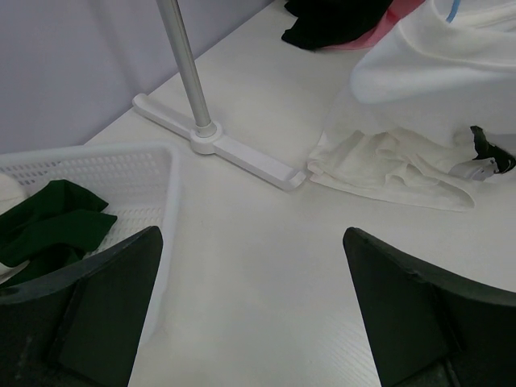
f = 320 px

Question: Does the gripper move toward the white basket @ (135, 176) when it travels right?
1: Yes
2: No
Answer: 2

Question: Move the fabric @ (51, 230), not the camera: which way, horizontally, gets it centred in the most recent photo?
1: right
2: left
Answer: 1

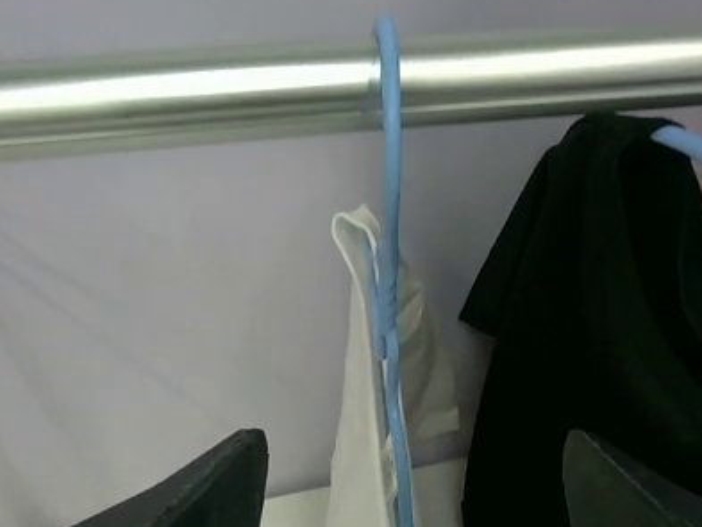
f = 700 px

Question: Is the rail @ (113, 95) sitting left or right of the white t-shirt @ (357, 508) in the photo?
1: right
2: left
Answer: 2

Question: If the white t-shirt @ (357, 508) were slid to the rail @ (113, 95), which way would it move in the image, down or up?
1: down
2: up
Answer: 2

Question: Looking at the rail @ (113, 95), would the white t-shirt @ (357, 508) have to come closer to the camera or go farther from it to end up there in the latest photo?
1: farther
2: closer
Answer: 2

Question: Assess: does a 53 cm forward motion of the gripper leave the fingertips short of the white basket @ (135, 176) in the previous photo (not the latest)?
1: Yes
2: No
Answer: 2

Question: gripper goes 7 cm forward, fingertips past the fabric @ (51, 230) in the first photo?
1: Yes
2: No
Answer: 2

